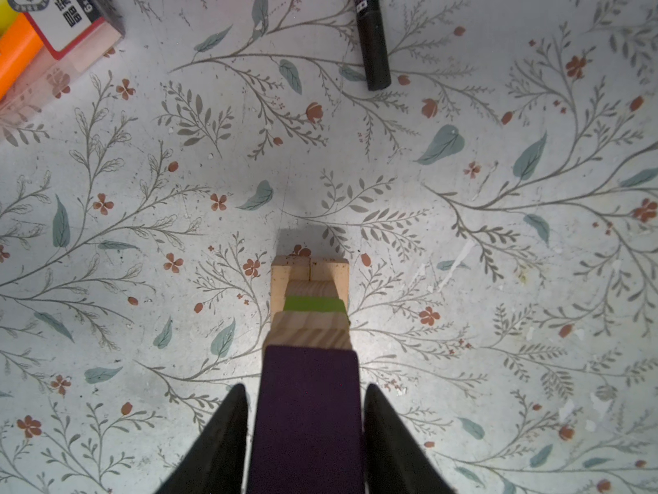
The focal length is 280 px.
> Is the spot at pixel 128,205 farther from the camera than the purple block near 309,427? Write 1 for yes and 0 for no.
1
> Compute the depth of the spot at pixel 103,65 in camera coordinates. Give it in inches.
6.8 in
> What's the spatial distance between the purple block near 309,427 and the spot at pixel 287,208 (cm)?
14.4 cm
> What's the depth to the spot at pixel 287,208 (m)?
0.195 m
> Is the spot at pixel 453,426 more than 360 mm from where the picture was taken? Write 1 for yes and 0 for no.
0
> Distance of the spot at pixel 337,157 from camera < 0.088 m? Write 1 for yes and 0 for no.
0
